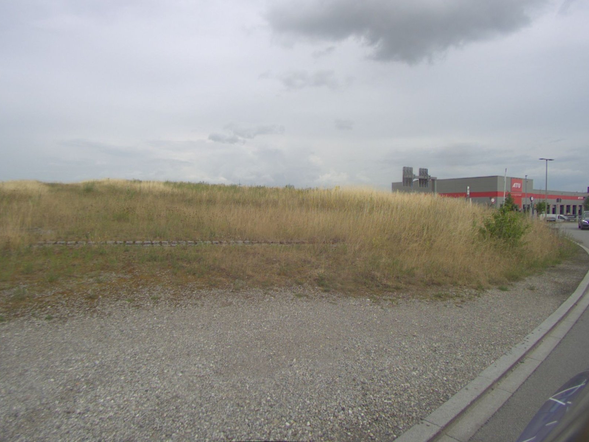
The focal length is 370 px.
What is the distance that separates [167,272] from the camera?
5579 millimetres

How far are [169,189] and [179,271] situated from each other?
18.3 metres

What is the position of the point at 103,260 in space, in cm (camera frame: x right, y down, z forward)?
(-318, 63, 589)

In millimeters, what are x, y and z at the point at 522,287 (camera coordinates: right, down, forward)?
(4521, 1278, 7661)

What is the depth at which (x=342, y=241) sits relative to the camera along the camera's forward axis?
8.79 m

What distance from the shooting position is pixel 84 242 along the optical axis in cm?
651

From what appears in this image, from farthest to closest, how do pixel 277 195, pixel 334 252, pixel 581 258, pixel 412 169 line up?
1. pixel 412 169
2. pixel 277 195
3. pixel 581 258
4. pixel 334 252

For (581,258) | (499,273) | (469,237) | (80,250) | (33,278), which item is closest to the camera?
(33,278)

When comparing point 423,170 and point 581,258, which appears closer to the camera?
point 581,258

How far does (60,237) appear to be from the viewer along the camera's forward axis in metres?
7.92

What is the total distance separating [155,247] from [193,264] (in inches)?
58.5

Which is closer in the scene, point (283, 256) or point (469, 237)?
point (283, 256)

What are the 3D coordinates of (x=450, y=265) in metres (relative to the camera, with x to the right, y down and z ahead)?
(3.39, 0.93, 8.28)

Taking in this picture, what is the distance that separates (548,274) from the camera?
9.26 metres

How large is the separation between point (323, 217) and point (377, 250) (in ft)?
8.73

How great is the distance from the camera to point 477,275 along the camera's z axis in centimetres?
802

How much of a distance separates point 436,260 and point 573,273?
13.8 ft

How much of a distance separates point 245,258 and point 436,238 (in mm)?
5488

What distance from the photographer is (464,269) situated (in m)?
8.24

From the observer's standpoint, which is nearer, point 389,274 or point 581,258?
point 389,274

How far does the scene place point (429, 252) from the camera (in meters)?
8.84

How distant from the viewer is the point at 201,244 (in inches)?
293

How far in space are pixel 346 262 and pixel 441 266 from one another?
223cm
